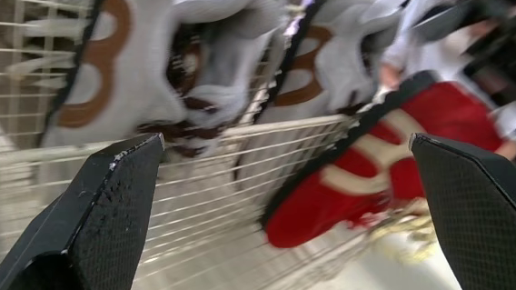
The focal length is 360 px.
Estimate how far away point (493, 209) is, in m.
0.067
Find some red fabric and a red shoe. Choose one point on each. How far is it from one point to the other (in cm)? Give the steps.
Red fabric: at (450, 113), depth ≈ 20.0 cm
Red shoe: at (355, 180), depth ≈ 21.1 cm
Difference in the image plane ≈ 6.4 cm
Depth difference = 21.1 - 20.0 = 1.1 cm
Straight-line distance = √(difference in the image plane² + depth difference²) = √(6.4² + 1.1²) = 6.5 cm
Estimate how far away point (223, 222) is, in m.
0.274
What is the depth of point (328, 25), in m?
0.222
